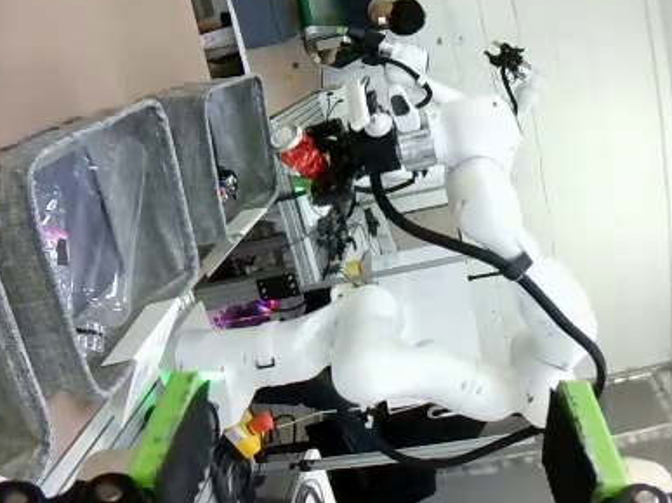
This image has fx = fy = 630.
What is the true 3D distance from the point at x=566, y=89 to the point at x=129, y=28?
about 10.5 feet
I need the actual distance from the point at x=235, y=479 to the point at x=650, y=283, not the on-screen one.
about 11.2 feet
I want to know how far the point at x=294, y=262 is from the camera.
about 7.4 feet
Give the range difference of the point at x=650, y=283 relative to the point at x=129, y=28.
about 9.6 feet
